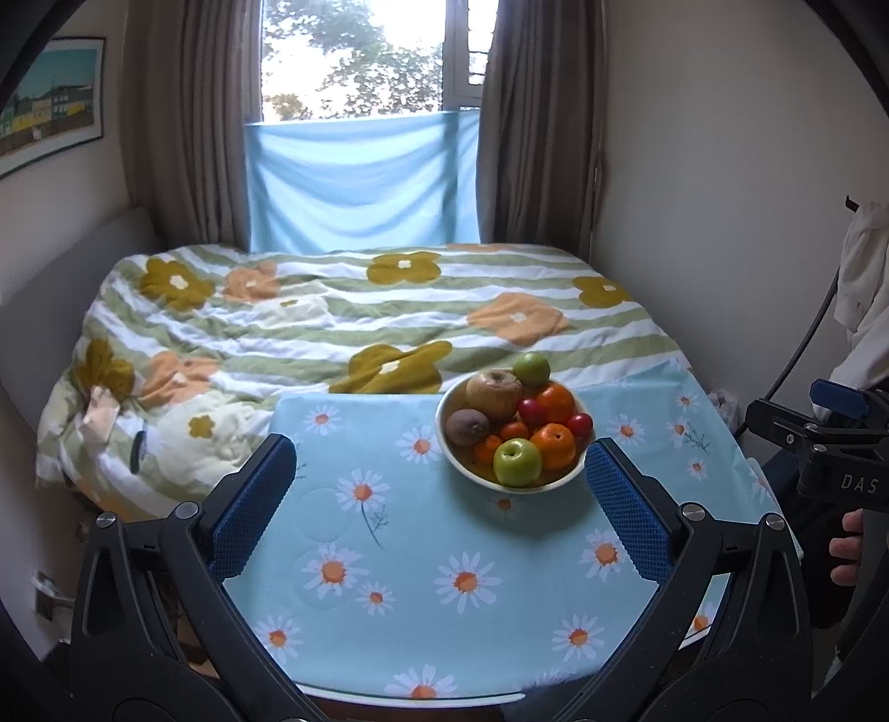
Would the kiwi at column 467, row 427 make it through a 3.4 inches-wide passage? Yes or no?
Yes
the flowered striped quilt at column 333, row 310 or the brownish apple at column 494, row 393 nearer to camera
Of the flowered striped quilt at column 333, row 310 and the brownish apple at column 494, row 393, the lower depth value goes to the brownish apple.
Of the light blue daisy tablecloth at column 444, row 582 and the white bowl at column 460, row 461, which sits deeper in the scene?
Of the light blue daisy tablecloth at column 444, row 582 and the white bowl at column 460, row 461, the one farther from the camera is the white bowl.
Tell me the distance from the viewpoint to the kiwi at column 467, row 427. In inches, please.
The kiwi at column 467, row 427 lies at roughly 14.8 inches from the camera.
